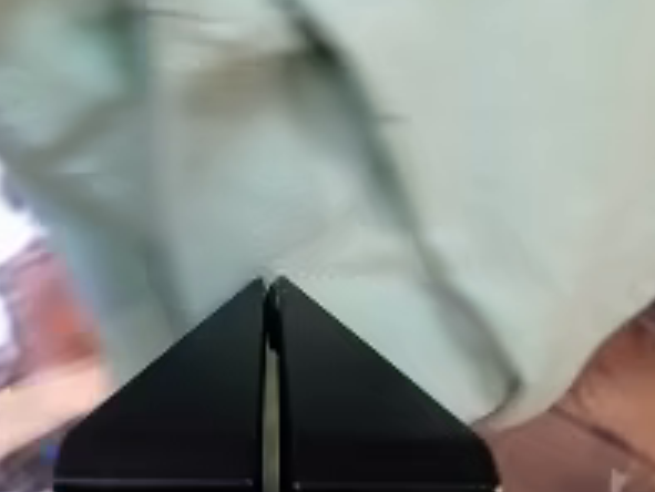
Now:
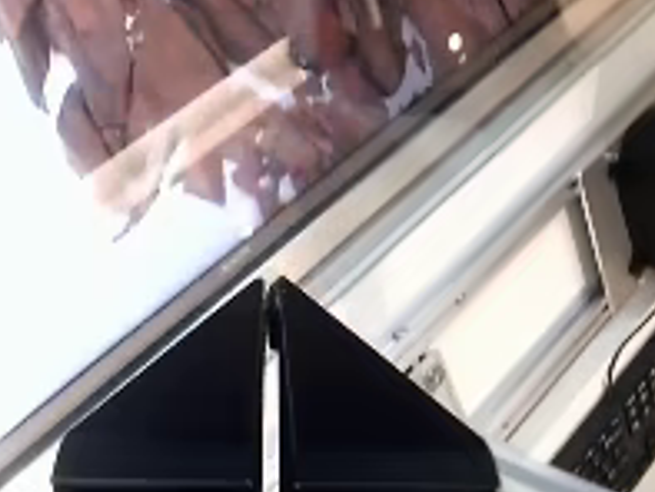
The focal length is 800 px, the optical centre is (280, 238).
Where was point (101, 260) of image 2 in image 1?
out of view
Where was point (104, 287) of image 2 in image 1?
out of view
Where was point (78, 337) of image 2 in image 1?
out of view
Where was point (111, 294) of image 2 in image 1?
out of view
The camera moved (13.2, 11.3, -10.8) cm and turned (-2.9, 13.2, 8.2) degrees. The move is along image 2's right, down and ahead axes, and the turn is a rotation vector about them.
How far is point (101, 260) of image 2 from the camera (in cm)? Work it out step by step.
Same point in image 1: out of view, so can't triangulate
Depth by eye ≈ 38.8 cm
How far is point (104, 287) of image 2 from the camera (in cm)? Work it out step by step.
Same point in image 1: out of view, so can't triangulate
Depth by eye ≈ 39.1 cm
